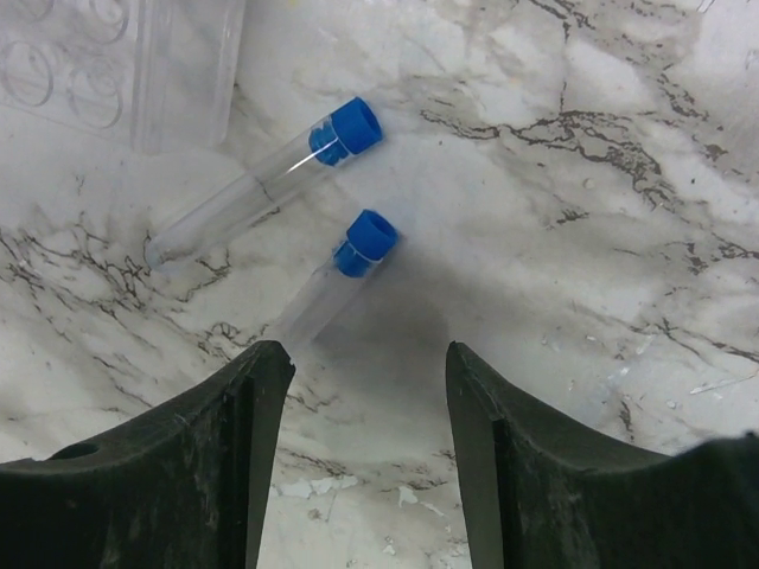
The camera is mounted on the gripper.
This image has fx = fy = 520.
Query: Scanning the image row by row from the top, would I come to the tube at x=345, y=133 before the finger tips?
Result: Yes.
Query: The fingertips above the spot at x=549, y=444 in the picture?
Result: Yes.
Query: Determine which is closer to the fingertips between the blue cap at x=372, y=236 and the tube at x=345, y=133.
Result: The blue cap.
